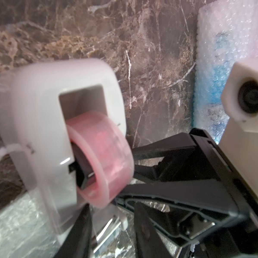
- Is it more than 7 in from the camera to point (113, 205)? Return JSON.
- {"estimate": false}
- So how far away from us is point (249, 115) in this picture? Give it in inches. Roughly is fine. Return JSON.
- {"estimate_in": 4}
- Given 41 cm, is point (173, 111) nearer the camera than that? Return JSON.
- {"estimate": true}
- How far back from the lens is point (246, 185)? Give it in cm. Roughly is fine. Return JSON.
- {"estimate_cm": 12}
